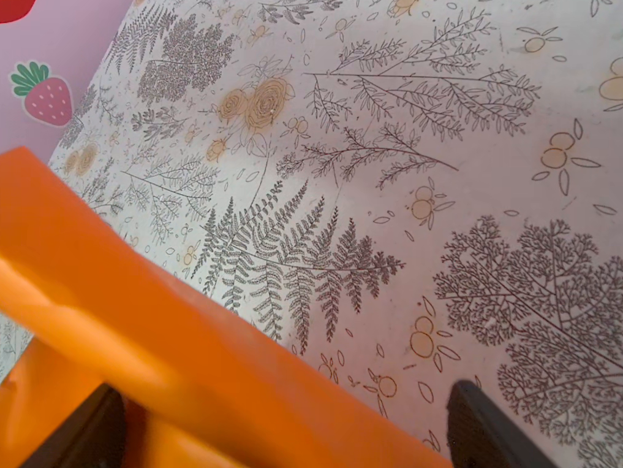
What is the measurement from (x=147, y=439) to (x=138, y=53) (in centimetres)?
48.7

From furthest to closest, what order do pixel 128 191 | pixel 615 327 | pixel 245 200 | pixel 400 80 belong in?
1. pixel 128 191
2. pixel 245 200
3. pixel 400 80
4. pixel 615 327

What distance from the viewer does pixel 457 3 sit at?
23.3cm

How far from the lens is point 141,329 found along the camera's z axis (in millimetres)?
84

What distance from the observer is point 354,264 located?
0.227 m

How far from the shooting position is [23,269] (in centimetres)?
7.8

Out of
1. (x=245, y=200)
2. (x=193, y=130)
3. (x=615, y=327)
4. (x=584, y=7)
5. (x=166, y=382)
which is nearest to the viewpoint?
(x=166, y=382)

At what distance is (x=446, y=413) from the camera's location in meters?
0.185

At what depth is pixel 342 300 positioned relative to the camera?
0.226m

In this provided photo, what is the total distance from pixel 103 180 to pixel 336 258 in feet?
1.016

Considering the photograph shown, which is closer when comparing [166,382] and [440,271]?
[166,382]

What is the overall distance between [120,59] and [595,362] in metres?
0.549

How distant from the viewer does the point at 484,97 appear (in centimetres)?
21.0

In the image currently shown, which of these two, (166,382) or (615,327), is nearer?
(166,382)

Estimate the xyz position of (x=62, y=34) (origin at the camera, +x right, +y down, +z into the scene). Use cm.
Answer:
(-36.2, -27.1, 54.7)

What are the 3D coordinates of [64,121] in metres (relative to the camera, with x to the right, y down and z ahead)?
(-0.376, -0.160, 0.588)

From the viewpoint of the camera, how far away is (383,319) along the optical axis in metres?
0.211

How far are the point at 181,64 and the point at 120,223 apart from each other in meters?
0.163

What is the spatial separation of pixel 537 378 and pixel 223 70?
12.19 inches

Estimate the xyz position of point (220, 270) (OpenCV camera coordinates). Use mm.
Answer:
(-63, 21, 284)

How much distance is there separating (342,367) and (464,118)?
13.3 centimetres

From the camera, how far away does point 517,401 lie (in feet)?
0.565
